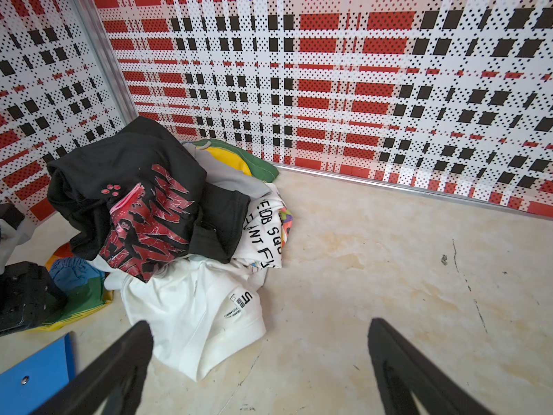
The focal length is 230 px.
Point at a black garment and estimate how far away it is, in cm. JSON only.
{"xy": [135, 175], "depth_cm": 24.8}
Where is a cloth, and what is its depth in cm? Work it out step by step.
Position in the image: (262, 169)
Opposite edges: (198, 140), (276, 176)
Span in the image = √((276 − 198)² + (176 − 140)²) = 86 px
Physical span ≈ 20.5 cm
Distance = focal length × physical span / span in the image = 230 × 20.5 / 86 = 54.8 cm
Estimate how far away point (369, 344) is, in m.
0.094
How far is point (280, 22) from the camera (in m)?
0.433
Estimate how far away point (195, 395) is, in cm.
26.1
